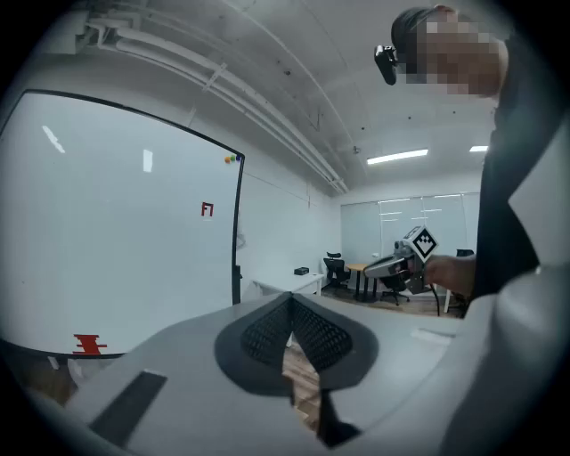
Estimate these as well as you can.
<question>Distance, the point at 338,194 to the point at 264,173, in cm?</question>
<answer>250.0 centimeters</answer>
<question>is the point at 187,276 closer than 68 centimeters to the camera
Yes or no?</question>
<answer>Yes</answer>
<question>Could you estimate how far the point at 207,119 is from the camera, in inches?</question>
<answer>52.2 inches</answer>
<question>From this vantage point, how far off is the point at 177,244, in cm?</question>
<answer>41.5 centimeters</answer>
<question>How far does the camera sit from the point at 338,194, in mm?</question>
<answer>3716 millimeters</answer>
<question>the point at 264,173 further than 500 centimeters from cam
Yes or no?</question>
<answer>No</answer>
